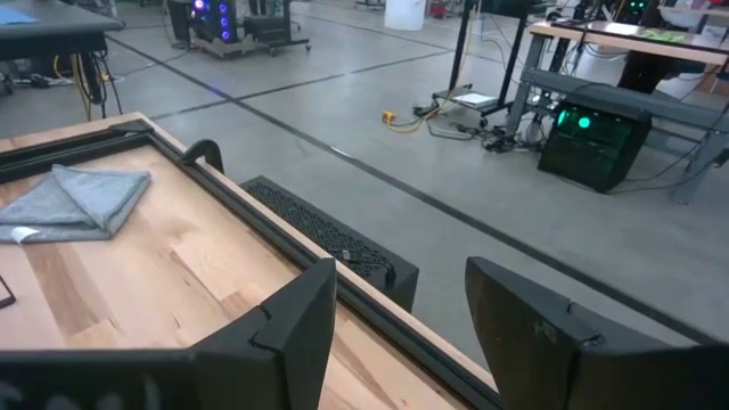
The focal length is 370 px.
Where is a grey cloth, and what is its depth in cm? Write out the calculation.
Location: (80, 203)
Edges: (9, 204), (134, 204)
Apparent span = 134 - 9 = 125 px
Real span: about 16.7 cm
Depth = focal length * real span / apparent span = 370 * 16.7 / 125 = 49.4 cm
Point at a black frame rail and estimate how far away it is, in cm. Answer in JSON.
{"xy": [29, 161], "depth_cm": 59.3}
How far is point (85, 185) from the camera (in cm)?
54.3
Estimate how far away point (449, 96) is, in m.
3.300
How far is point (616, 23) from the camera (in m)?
2.518
